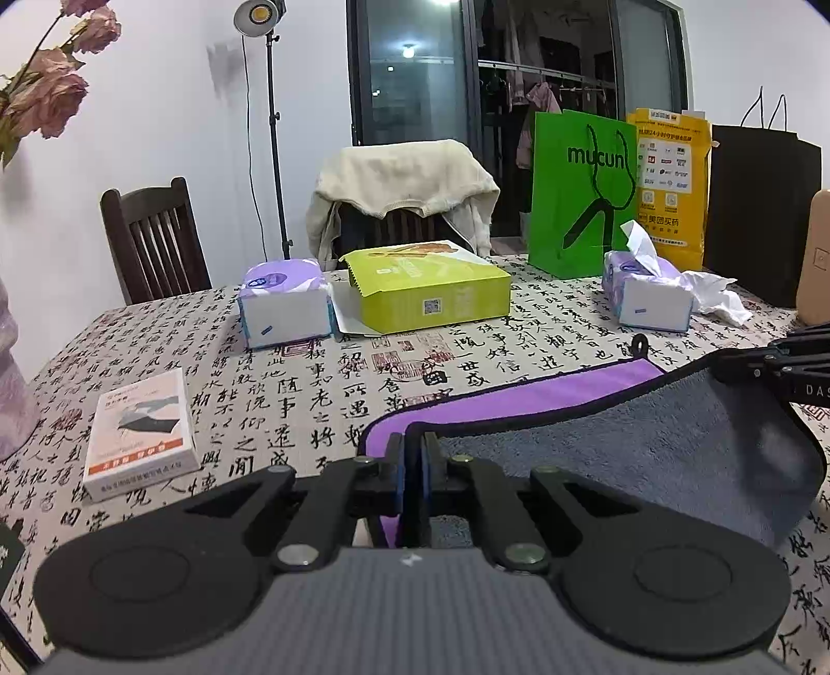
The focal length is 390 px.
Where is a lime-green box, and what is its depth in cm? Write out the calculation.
Pixel: (410, 286)
Endpoints: (359, 293), (509, 274)
Size in pixels = √((509 - 359)² + (293 - 274)²) = 151 px
True size ≈ 17.3 cm
Depth = focal length · true size / size in pixels = 390 · 17.3 / 151 = 44.7 cm
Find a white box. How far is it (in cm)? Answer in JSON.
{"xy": [142, 425], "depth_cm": 24.8}
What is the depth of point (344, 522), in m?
0.07
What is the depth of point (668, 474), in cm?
18.5
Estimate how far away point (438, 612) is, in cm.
4.6
